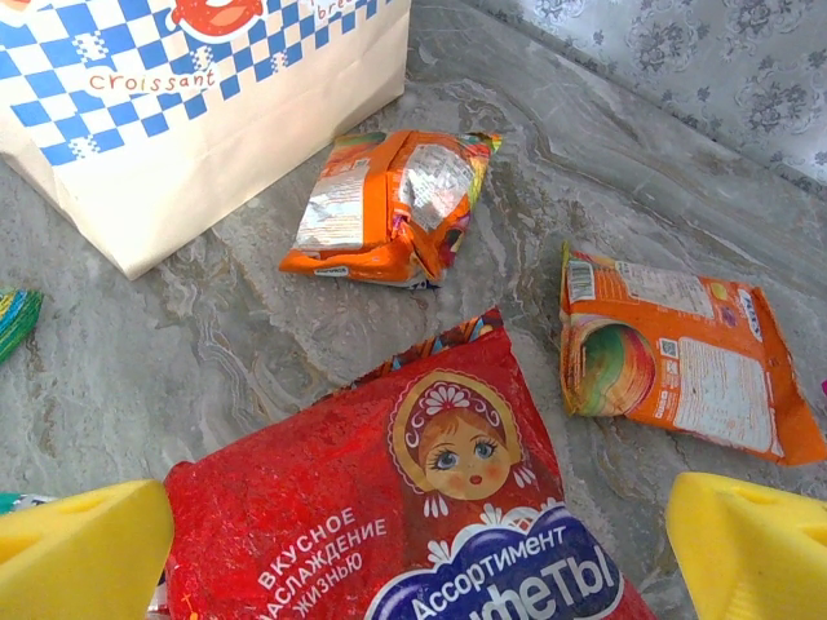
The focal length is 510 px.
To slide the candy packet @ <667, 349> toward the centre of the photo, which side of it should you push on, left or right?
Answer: Right.
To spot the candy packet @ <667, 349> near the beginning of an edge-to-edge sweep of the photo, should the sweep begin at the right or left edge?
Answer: Right.
